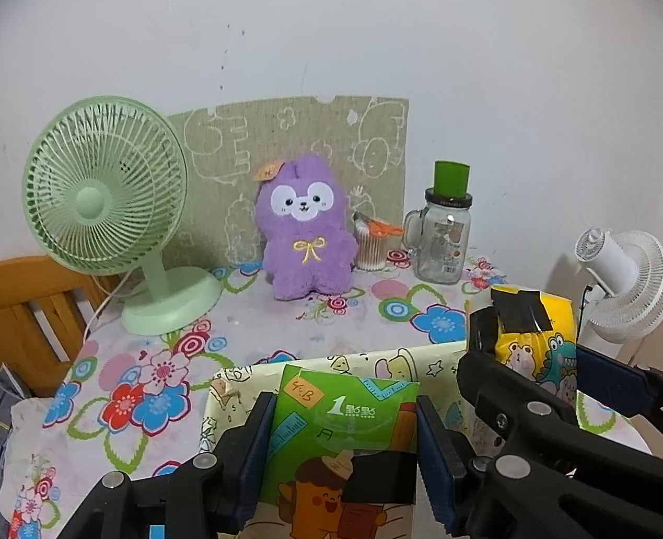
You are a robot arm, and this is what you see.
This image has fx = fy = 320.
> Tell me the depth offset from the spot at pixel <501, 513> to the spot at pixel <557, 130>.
From the viewpoint, the spot at pixel <557, 130> is farther than the spot at pixel <501, 513> by approximately 48.8 cm.
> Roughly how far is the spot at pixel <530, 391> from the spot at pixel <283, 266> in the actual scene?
distance from the spot at pixel <530, 391> to the spot at pixel <283, 266> is roughly 39.1 cm
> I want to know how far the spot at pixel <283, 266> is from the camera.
Along the camera's viewing axis, the spot at pixel <283, 266> is 44.4 cm out.
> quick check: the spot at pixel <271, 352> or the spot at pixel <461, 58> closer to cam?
Depth-wise, of the spot at pixel <271, 352> and the spot at pixel <461, 58>, the nearer is the spot at pixel <271, 352>.
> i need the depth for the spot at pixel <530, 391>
The camera is separated from the spot at pixel <530, 391> by 7.6 cm.
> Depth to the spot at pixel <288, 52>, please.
The spot at pixel <288, 52> appears at a camera distance of 42.4 cm.
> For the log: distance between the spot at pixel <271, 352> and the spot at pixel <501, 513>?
The estimated distance from the spot at pixel <501, 513> to the spot at pixel <271, 352> is 34.8 cm.
